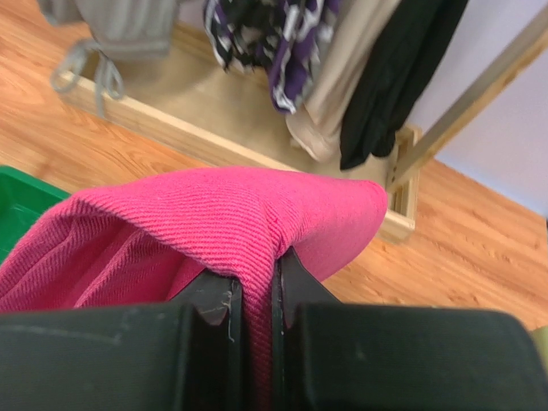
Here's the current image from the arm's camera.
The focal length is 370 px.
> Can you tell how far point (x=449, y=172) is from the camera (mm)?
723
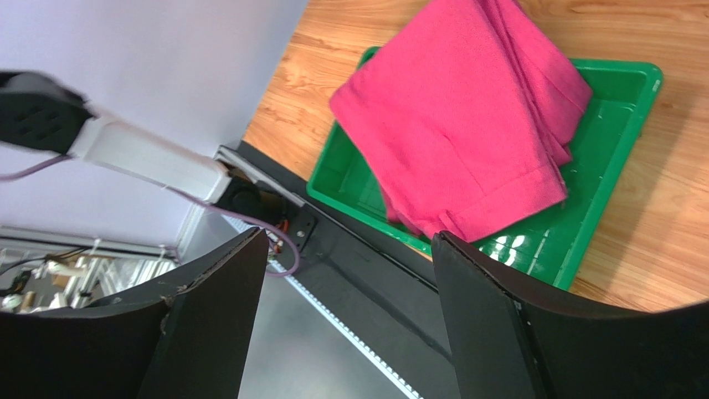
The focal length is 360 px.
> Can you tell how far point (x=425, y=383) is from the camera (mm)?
432
